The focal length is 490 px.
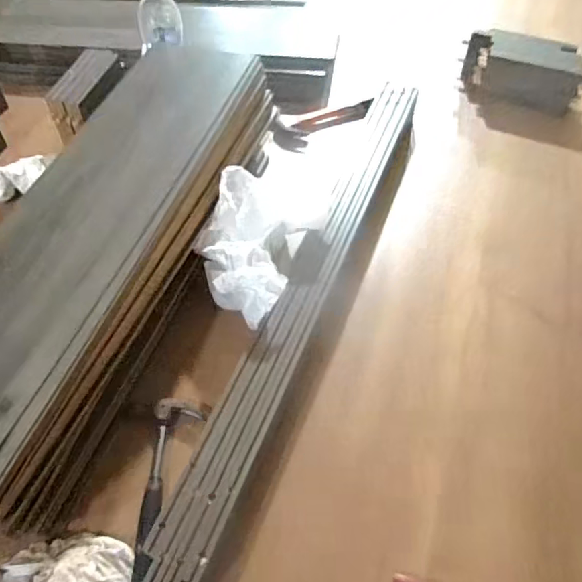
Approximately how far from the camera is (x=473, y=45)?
3.287 ft

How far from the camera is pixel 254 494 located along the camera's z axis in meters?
0.506

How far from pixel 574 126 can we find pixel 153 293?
0.791 metres

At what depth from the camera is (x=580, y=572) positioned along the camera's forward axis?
0.460 metres

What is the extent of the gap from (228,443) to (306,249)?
293mm

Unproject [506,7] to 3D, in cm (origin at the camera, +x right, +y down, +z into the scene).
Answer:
(48.4, -63.2, 123.9)

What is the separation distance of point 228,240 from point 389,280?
0.228 m

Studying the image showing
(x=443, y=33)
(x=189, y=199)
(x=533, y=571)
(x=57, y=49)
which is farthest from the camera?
(x=443, y=33)

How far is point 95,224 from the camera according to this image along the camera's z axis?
528 millimetres

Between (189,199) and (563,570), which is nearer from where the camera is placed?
(563,570)

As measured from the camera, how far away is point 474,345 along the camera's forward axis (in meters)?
0.636

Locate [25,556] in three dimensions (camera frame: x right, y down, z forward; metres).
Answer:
(-0.249, 0.247, 0.417)

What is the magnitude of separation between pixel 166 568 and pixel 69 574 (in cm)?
8.8

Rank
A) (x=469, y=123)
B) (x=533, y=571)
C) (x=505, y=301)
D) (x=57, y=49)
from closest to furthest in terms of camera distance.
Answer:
1. (x=533, y=571)
2. (x=505, y=301)
3. (x=469, y=123)
4. (x=57, y=49)

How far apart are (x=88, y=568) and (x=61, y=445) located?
11.6 cm

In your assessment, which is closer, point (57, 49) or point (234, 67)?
point (234, 67)

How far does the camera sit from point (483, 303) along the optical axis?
0.682 m

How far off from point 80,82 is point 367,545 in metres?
0.811

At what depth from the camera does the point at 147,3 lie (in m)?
0.819

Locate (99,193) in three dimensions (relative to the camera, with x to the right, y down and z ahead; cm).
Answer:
(-21.8, -10.8, 56.4)

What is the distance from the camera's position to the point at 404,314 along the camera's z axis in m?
0.657

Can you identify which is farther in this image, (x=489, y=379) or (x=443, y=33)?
(x=443, y=33)

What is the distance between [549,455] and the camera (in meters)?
0.527
